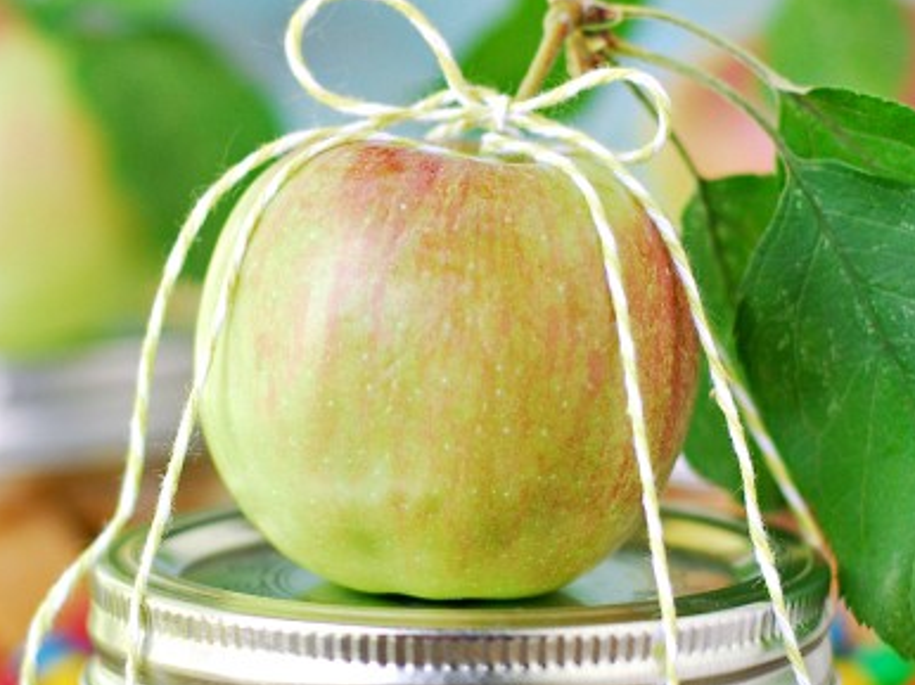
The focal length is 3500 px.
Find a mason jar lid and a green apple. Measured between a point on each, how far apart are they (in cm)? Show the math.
Mason jar lid: pixel (456, 657), depth: about 42.9 cm
Green apple: pixel (439, 373), depth: about 42.4 cm
Difference in the image plane: about 3.5 cm
Depth difference = 42.9 - 42.4 = 0.5 cm
Total distance = sqrt(difference in the image plane^2 + depth difference^2) = sqrt(3.5^2 + 0.5^2) = 3.5 cm
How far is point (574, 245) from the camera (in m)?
0.429
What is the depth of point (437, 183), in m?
0.429
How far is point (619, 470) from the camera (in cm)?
43.5
